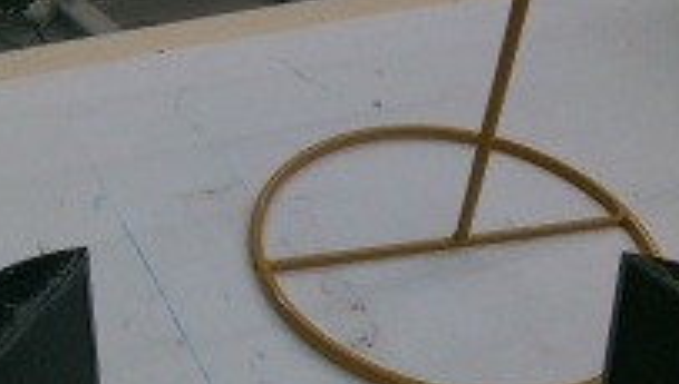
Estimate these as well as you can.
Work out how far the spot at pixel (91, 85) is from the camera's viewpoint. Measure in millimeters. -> 368 mm
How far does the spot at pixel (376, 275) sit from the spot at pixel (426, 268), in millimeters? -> 20 mm
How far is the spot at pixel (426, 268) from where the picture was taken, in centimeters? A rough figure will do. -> 28 cm
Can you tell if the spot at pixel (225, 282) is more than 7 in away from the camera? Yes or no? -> yes
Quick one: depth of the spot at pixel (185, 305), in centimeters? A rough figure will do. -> 25 cm
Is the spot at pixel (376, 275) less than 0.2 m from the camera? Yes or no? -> no
